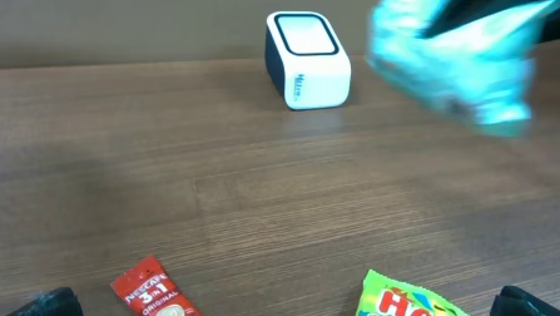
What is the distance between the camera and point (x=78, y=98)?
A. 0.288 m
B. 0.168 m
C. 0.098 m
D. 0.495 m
D. 0.495 m
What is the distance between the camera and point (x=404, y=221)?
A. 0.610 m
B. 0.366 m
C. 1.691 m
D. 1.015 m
B. 0.366 m
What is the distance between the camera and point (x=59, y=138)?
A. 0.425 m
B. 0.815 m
A. 0.425 m
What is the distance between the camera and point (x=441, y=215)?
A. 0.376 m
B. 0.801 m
A. 0.376 m
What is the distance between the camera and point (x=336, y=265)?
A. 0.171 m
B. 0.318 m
B. 0.318 m
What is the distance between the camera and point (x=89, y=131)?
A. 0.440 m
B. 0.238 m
A. 0.440 m
